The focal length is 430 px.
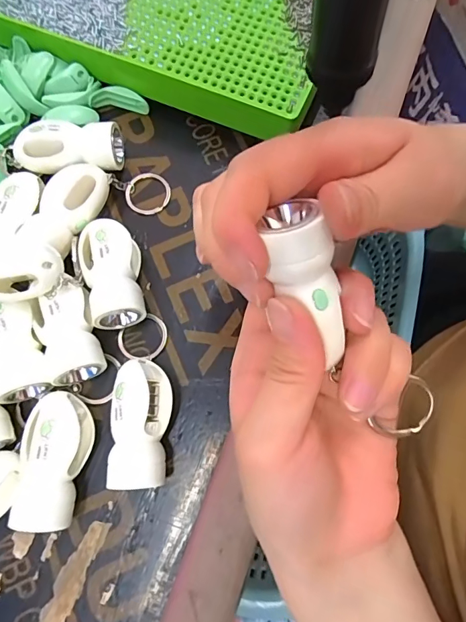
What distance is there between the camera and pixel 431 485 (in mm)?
294

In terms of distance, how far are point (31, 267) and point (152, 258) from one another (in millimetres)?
74

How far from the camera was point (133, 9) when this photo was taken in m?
0.308

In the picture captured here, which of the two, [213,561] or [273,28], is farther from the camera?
[273,28]

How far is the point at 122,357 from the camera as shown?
10.27 inches

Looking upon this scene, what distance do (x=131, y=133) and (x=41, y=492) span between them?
0.230 m

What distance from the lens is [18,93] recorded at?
28.8cm

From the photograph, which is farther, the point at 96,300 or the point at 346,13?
the point at 96,300

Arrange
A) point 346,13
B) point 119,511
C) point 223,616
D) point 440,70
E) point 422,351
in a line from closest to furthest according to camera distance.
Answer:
point 346,13 < point 223,616 < point 119,511 < point 422,351 < point 440,70

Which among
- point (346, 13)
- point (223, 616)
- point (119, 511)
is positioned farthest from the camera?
point (119, 511)

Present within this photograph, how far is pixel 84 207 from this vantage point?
26.4 centimetres

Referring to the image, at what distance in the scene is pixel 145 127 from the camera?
0.986 feet

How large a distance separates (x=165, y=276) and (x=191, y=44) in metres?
0.169

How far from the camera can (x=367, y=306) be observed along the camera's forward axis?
159 millimetres

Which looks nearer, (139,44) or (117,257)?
(117,257)

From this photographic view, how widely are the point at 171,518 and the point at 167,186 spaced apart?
203 mm

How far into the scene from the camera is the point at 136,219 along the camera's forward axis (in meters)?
0.283

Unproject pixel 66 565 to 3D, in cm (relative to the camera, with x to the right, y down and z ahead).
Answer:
(-8.9, 13.5, 23.7)

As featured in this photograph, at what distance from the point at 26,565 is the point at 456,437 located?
0.271 metres

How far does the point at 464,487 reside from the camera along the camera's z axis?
0.925 feet

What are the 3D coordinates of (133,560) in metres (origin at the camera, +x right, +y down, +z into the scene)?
(-0.053, 0.133, 0.236)

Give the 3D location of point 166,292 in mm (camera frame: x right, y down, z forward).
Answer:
(-42, -12, 272)

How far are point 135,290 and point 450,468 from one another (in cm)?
23.8
